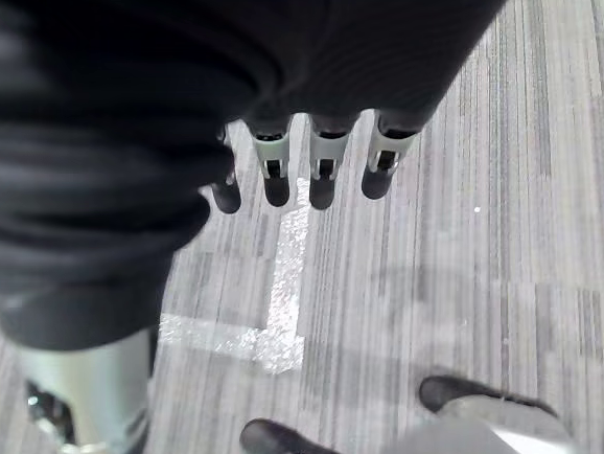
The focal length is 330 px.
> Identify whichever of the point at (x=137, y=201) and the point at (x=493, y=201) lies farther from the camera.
the point at (x=493, y=201)
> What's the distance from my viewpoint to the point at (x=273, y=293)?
62.6 centimeters
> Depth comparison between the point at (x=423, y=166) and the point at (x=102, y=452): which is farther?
the point at (x=423, y=166)
